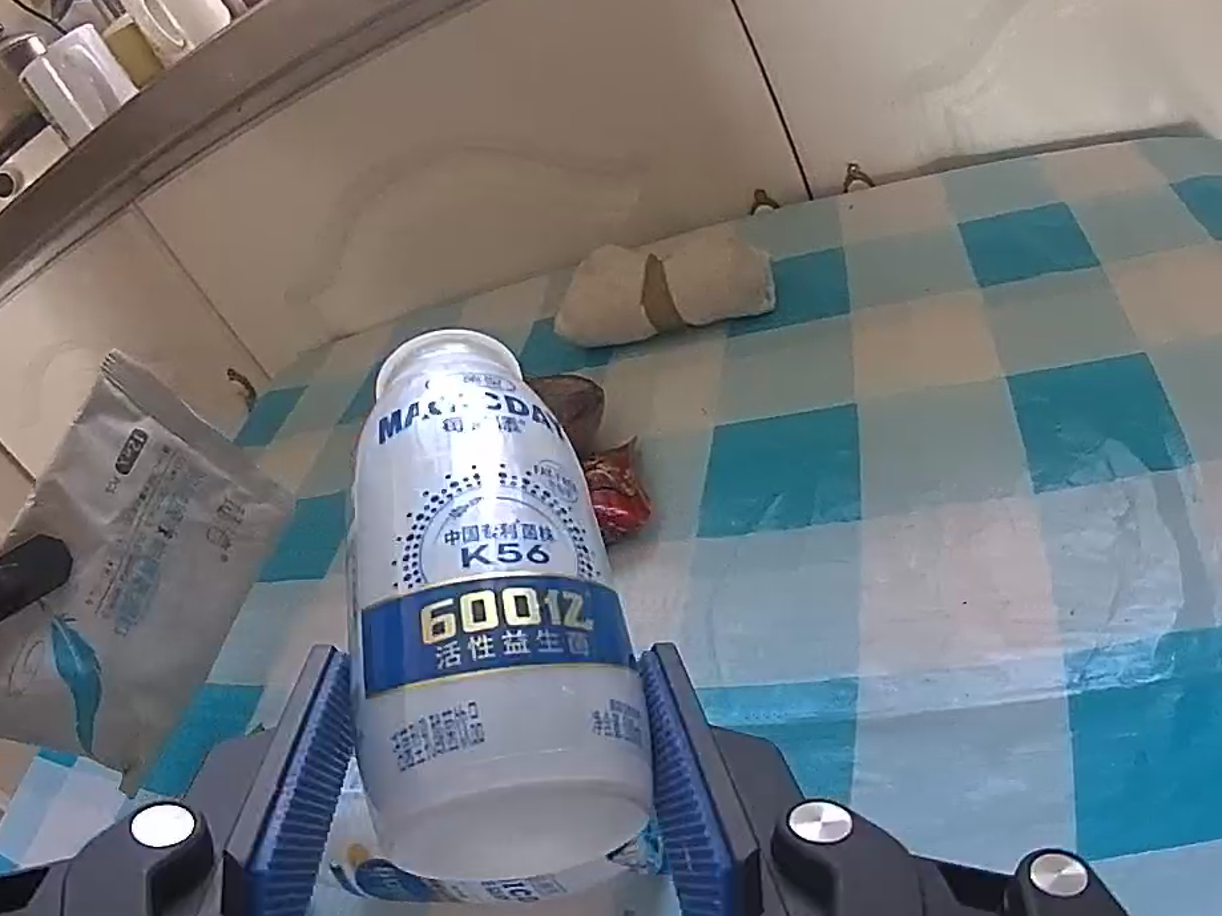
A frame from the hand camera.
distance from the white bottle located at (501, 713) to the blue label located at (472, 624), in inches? About 0.5in.
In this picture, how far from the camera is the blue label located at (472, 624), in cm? About 10.1cm.
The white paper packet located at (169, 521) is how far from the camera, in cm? About 27.6cm.
